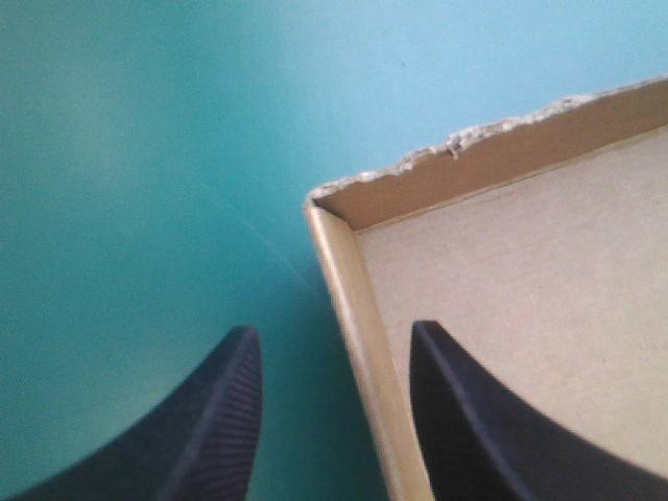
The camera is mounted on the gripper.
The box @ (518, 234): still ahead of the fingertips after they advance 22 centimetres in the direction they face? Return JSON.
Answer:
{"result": false}
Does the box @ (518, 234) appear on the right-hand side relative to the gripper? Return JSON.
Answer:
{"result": true}
